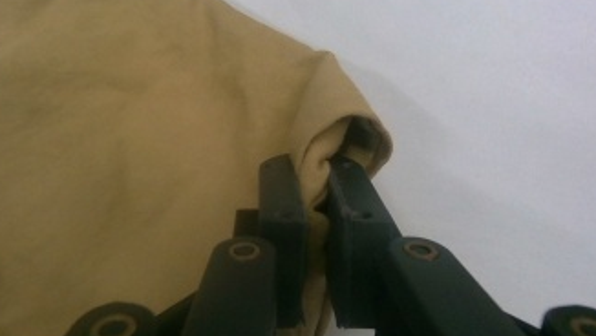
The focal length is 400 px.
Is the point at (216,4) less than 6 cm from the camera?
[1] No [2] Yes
1
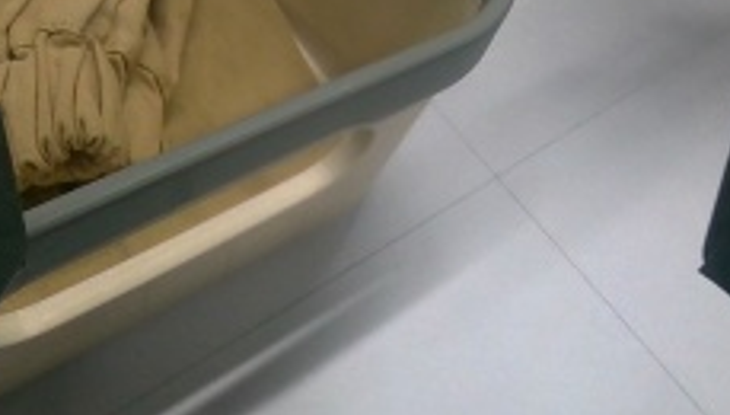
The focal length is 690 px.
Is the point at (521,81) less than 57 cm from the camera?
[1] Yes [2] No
1
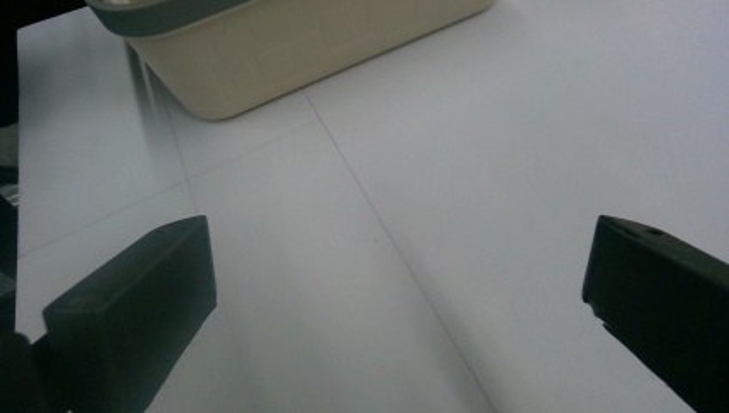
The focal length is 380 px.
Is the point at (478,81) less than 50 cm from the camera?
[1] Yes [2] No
1
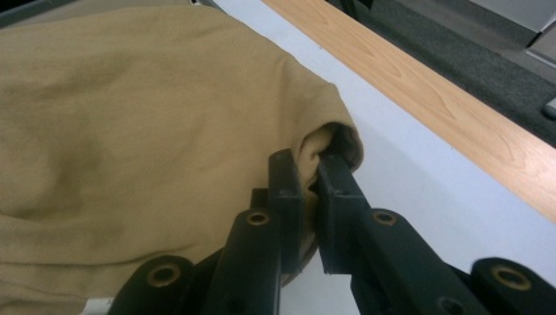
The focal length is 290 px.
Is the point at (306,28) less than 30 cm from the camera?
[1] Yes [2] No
2
